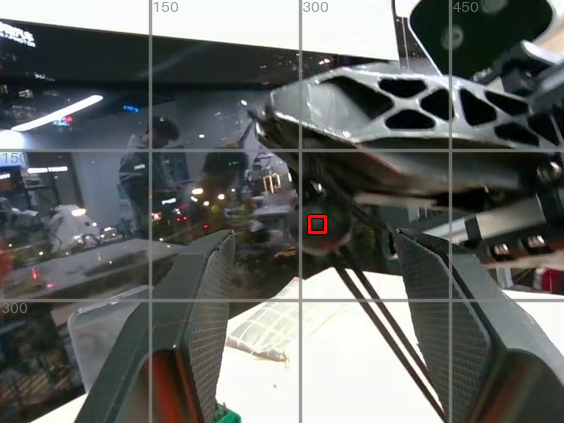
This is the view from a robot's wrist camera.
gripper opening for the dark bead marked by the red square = 1.7 cm
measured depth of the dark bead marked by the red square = 9.4 cm
